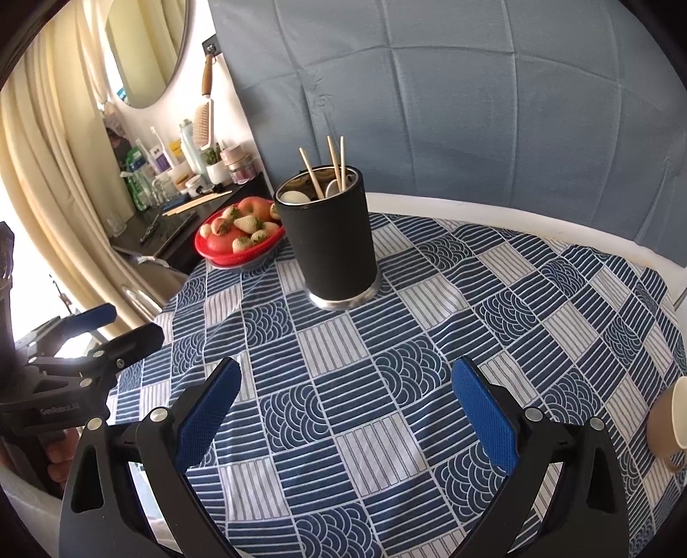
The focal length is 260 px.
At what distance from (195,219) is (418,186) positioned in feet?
1.642

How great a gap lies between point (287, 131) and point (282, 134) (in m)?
0.015

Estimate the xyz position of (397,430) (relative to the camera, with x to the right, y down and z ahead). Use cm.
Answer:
(5.5, 14.7, 23.5)

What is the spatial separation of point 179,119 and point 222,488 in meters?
0.887

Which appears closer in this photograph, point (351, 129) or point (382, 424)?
point (382, 424)

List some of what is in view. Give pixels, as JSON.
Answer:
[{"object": "cup", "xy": [670, 423]}]

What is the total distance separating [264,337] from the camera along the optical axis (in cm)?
35.2

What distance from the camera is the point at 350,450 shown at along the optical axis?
23.0 cm

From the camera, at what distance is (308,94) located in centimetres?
42.6

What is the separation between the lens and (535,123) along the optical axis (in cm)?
28.5

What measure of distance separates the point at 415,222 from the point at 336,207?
24.4cm

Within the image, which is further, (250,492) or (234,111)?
(234,111)

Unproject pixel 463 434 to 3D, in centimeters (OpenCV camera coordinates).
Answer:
(12.1, 15.0, 21.5)

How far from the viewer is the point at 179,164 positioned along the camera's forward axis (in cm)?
64.6

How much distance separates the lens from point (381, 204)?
1.737 feet

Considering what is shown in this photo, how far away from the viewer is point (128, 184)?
0.735 meters

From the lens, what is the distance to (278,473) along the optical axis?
221 mm

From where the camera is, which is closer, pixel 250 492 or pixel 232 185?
pixel 250 492
